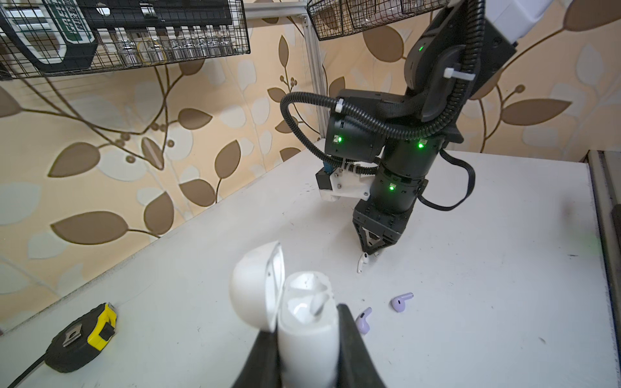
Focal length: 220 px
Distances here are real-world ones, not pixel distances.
Question: What is the direct line distance between the spot at pixel (357, 372) and the spot at pixel (439, 260)? Tell me briefly.
Answer: Close to 0.315m.

Question: What is the direct line distance between the spot at pixel (495, 339) and the spot at pixel (128, 71)? Tell me briefly.
Answer: Close to 0.723m.

Question: What is the direct line distance between the spot at pixel (165, 365) and the spot at pixel (74, 196)? Tell me briefly.
Answer: Close to 0.381m.

Question: Need depth of the spot at pixel (439, 260) from the camera. Tell me briefly.
Answer: Roughly 0.318m from the viewpoint.

Question: What's the camera's distance to the spot at pixel (261, 274)? Tell me briefly.
Answer: About 0.075m from the camera.

Question: What's the camera's distance to the spot at pixel (165, 365)? Answer in a sentence.
Answer: That's 0.277m.

Question: In terms of distance from the camera, by what margin does the spot at pixel (128, 71) exceed the spot at pixel (357, 372)? Tell me briefly.
Answer: Just about 0.388m.

Question: what depth is the spot at pixel (74, 196) at
Tell me briefly.
Answer: Roughly 0.431m from the viewpoint.

